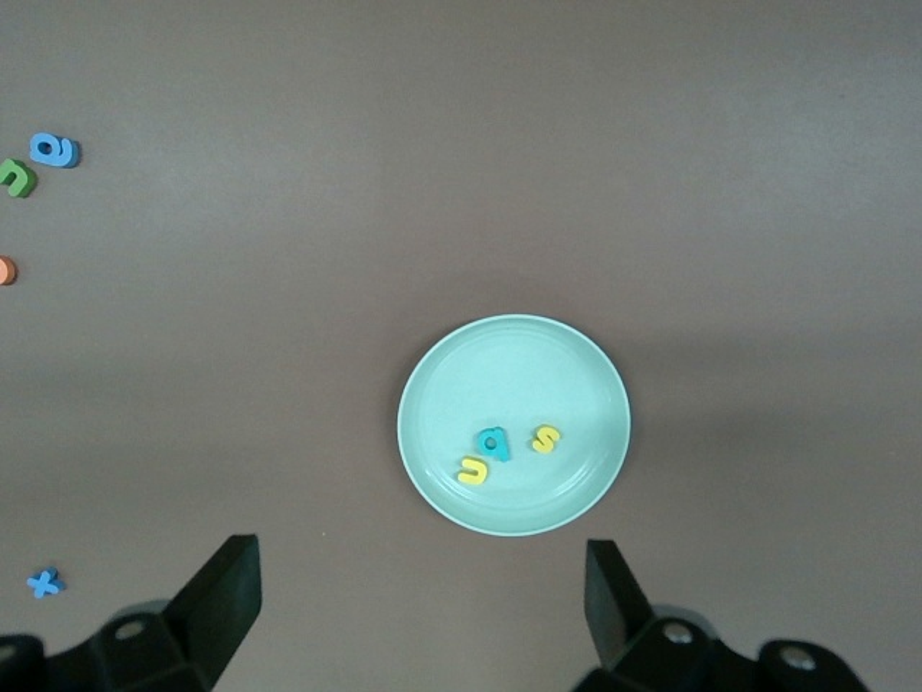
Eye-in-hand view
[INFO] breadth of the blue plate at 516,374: 19.7 cm
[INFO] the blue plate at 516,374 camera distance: 48.8 cm
